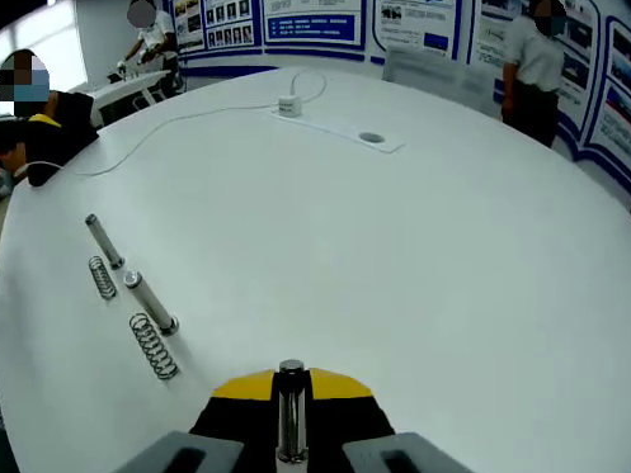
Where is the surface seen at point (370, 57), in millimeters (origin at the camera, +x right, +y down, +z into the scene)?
(471, -1454, 1804)

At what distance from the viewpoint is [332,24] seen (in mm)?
1762

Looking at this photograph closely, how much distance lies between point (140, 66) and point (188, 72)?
6.130ft

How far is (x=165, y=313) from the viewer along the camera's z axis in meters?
0.153

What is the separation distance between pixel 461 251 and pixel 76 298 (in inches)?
14.26

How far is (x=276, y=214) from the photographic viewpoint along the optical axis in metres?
0.255

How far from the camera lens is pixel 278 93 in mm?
621

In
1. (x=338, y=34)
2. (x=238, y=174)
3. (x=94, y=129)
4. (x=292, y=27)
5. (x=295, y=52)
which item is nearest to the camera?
(x=238, y=174)

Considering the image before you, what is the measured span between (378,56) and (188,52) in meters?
3.030

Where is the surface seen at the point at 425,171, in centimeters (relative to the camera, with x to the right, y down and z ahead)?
(14.9, -8.7, 33.4)

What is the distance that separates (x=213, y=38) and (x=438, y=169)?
11.925 ft

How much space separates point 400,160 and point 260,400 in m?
0.348

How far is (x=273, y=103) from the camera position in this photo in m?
0.548

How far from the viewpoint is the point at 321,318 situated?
176mm

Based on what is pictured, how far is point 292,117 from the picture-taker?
46.2 cm

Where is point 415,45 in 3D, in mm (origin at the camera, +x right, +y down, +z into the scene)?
(768, -1410, 1508)

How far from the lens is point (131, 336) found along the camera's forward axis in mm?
152

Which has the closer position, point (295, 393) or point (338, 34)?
point (295, 393)

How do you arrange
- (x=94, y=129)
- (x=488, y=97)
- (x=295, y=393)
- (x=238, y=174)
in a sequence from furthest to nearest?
(x=488, y=97) > (x=94, y=129) > (x=238, y=174) > (x=295, y=393)

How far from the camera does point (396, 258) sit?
0.720 feet

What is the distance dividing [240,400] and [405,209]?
243 millimetres

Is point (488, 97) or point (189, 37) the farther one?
point (189, 37)

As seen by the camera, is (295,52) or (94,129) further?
(295,52)
